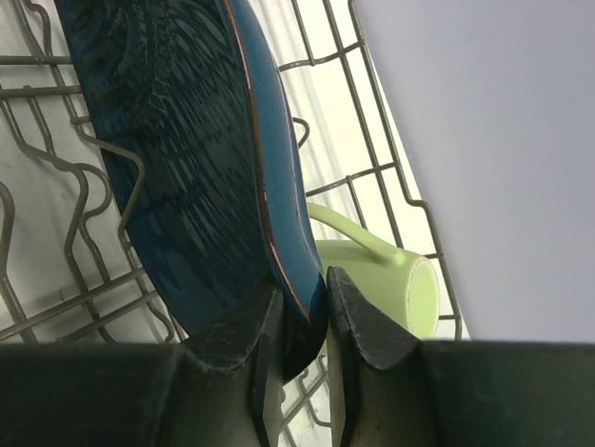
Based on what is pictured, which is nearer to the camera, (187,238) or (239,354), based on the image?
(239,354)

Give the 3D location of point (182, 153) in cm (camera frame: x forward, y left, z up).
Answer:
(16.2, 4.5, 2.7)

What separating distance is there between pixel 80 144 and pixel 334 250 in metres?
0.16

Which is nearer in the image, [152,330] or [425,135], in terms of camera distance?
[152,330]

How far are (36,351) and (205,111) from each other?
0.12 meters

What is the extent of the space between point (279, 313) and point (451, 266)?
0.55 meters

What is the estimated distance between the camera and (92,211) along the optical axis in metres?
0.22

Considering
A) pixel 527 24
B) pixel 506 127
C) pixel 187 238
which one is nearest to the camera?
pixel 187 238

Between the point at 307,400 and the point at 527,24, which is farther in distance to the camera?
the point at 527,24

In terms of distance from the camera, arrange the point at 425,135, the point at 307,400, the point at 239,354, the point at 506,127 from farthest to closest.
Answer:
the point at 425,135
the point at 506,127
the point at 307,400
the point at 239,354

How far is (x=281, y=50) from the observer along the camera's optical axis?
1.221 ft

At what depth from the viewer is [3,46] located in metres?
0.20

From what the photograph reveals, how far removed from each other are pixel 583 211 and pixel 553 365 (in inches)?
21.71

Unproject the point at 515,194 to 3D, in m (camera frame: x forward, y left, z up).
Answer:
(0.512, -0.277, 0.036)

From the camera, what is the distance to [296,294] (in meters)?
0.12

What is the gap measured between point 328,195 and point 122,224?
223mm

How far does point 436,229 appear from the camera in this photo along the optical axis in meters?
0.59

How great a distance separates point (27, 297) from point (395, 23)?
1.596ft

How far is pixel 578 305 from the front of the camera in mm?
526

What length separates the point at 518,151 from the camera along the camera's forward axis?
1.605 ft

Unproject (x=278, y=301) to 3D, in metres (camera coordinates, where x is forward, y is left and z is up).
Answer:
(0.107, 0.005, -0.020)

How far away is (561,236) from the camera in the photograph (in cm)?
50.3

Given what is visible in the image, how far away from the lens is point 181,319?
19.2cm
